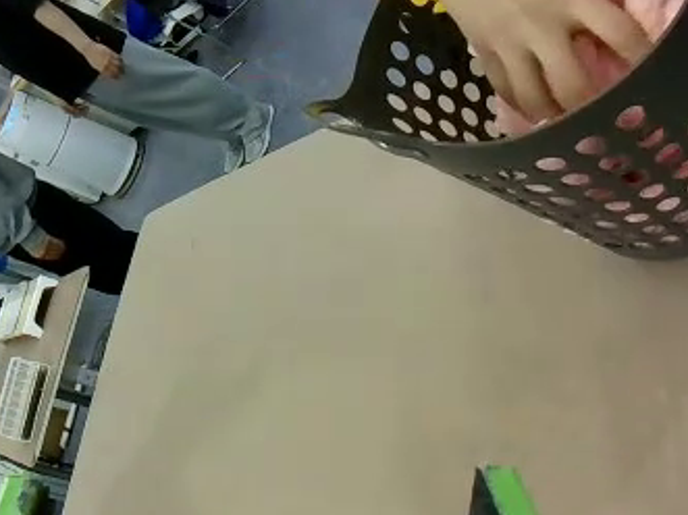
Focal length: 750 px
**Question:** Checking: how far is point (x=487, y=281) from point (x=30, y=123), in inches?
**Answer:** 153.1

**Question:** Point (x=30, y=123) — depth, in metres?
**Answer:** 3.924

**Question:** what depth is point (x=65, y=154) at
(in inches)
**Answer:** 165.2

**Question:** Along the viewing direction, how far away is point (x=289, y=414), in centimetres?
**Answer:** 75.2

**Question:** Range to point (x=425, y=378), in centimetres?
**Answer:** 61.8

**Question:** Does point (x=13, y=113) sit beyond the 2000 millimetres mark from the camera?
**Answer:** yes

